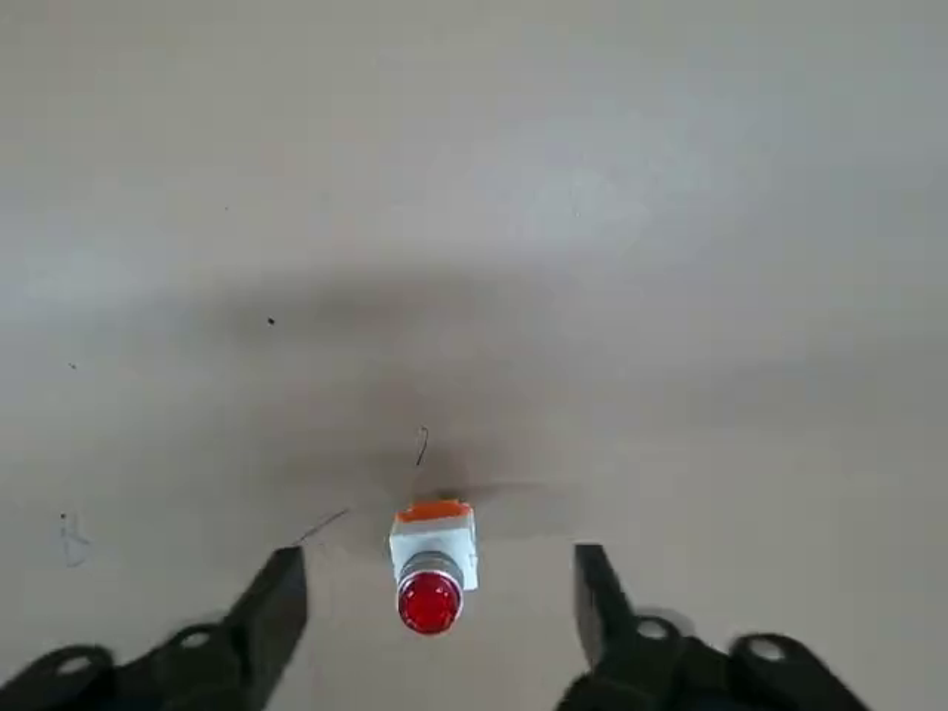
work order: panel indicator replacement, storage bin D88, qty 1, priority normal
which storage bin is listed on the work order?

the work order lists storage bin D88.

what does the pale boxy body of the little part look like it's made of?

plastic, by the look of it

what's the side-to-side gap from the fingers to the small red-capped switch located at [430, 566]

left by 0.010 meters

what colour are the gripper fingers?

the gripper fingers are black.

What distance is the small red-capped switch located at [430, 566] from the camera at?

0.235 meters

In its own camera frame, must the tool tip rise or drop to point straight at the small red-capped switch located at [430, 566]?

down

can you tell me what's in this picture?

a small part with a shiny red round cap, a pale body and an orange end sits on a plain, lightly marked surface between two dark gripper fingers.

